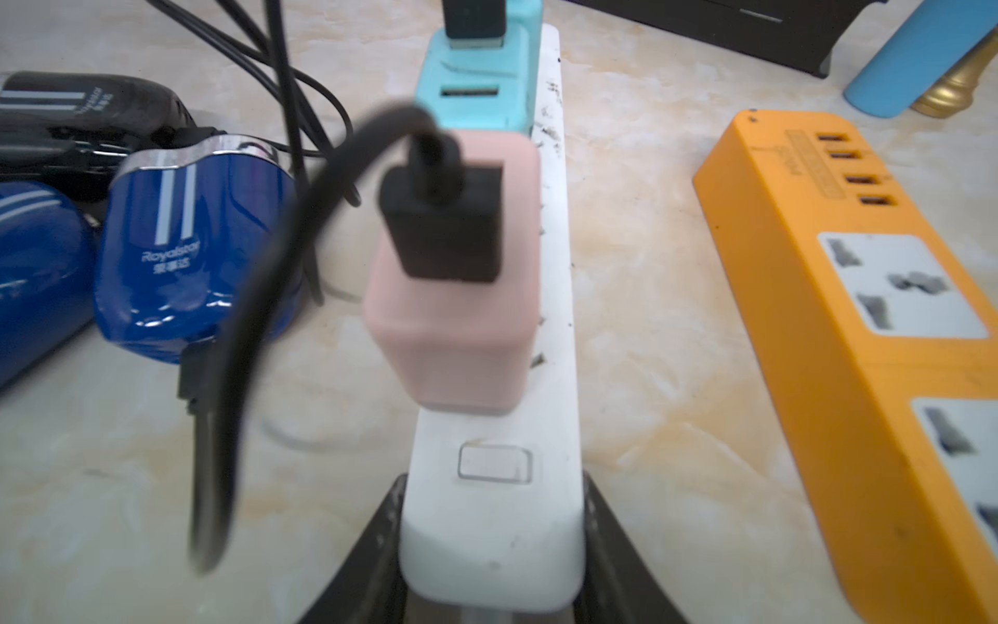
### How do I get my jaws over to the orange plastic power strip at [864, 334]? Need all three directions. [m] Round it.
To land the fingertips on the orange plastic power strip at [864, 334], translate the gripper 0.10 meters right, 0.04 meters up and 0.02 meters forward.

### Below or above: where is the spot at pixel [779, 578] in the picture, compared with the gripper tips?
In the picture, the spot at pixel [779, 578] is below the gripper tips.

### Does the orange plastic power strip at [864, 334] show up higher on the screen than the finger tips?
Yes.

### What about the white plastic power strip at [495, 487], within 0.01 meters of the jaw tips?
No.

